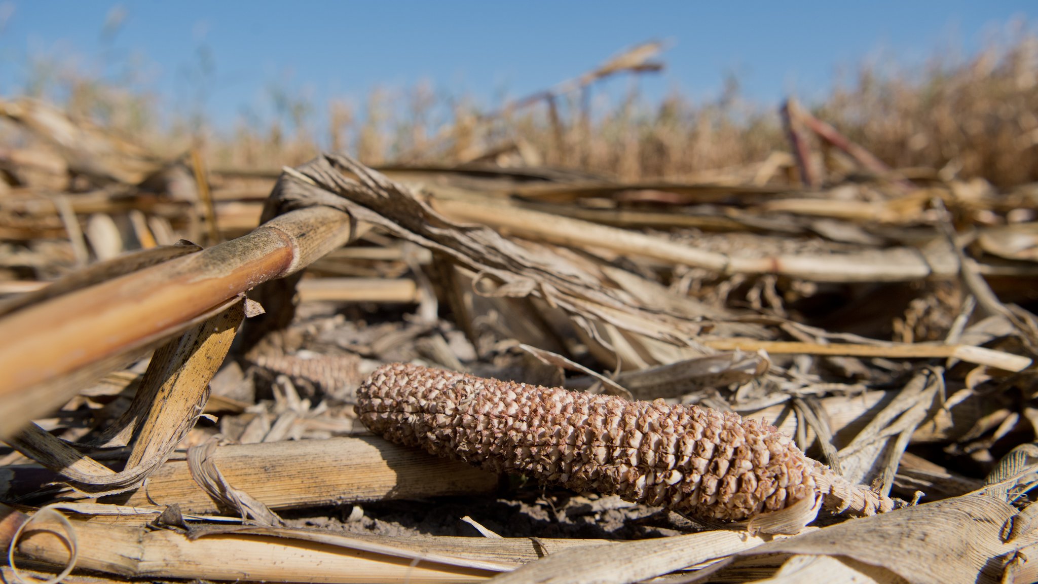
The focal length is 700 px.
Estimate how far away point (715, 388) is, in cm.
29.7
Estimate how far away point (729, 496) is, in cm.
20.6
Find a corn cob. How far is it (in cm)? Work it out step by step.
Pixel: (605, 443)
Edge pixels: (360, 397), (892, 501)
Span in pixels = √((892 − 360)² + (501 − 397)²) = 542 px
Real span ≈ 16.5 cm
Distance from the camera = focal length × real span ÷ span in pixels = 700 × 16.5 ÷ 542 = 21.3 cm
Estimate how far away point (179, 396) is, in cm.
22.9
